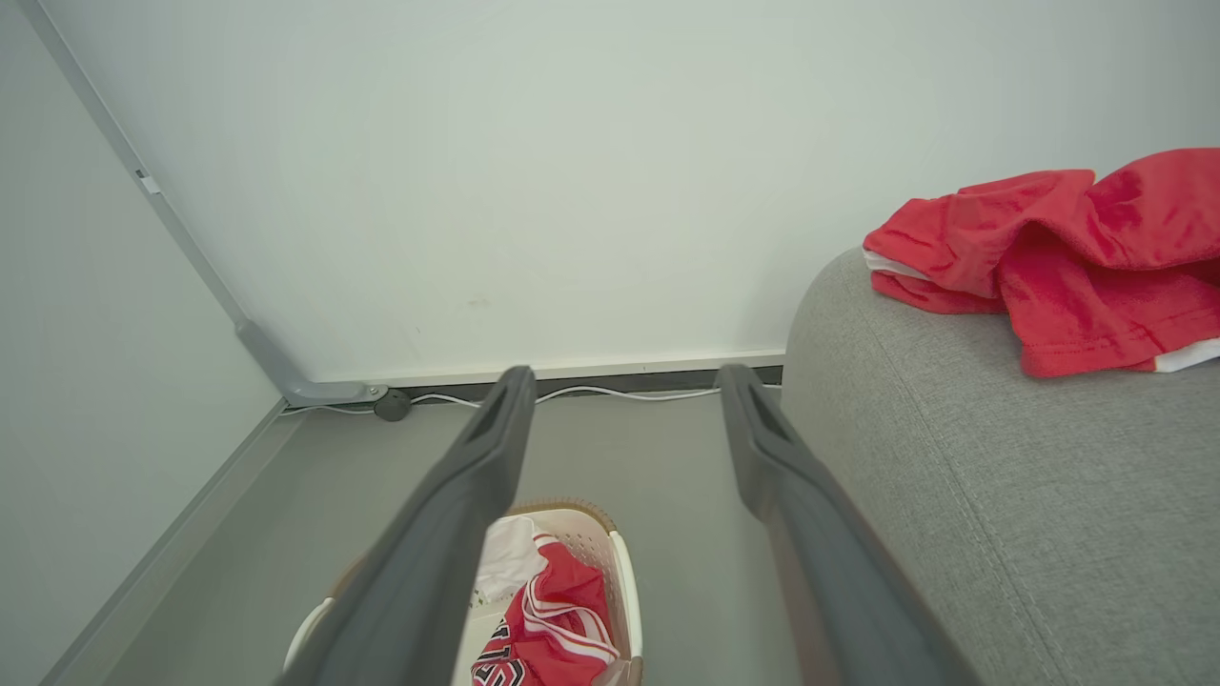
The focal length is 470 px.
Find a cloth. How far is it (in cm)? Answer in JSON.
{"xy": [1065, 251], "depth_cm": 24.2}
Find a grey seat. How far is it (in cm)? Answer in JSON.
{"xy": [1031, 484], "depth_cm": 21.5}
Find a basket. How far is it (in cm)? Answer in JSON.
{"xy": [574, 520], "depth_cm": 46.3}
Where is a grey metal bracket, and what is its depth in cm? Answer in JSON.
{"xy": [307, 393], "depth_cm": 79.1}
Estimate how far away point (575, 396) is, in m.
0.773
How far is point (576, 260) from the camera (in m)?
0.648
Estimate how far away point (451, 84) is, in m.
0.527
